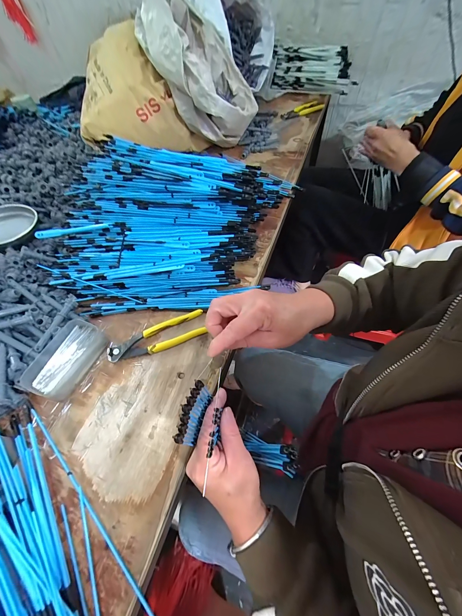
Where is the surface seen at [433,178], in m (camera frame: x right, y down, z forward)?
(0.415, -0.265, 0.490)

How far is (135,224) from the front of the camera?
1.559 ft

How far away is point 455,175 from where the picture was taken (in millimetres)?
468

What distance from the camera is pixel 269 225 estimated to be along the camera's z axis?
556 mm

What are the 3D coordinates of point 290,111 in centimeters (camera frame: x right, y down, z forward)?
(21.9, -71.8, 87.5)

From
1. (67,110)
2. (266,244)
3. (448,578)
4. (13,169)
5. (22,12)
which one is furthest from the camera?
(22,12)

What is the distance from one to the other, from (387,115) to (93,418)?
1407mm

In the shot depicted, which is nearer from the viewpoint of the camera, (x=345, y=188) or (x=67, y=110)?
(x=345, y=188)

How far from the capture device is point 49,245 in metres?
0.503

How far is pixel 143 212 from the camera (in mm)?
474

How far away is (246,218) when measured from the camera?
48.3cm

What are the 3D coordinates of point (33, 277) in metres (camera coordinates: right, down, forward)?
(-0.380, -0.059, 0.461)

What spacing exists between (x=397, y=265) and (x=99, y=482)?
1.533 ft

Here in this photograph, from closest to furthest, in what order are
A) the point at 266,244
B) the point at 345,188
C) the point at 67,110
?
the point at 266,244 < the point at 345,188 < the point at 67,110

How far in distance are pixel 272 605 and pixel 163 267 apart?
43.5 centimetres

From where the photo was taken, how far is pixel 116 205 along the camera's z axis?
47.9cm

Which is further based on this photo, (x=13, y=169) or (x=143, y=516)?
(x=13, y=169)

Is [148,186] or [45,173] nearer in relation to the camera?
[148,186]

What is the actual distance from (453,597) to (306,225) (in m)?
0.793

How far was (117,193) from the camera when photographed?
1.565ft

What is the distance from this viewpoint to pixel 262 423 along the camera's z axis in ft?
3.442

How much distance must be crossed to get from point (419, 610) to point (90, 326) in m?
0.461

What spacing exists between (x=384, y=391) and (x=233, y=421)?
154mm
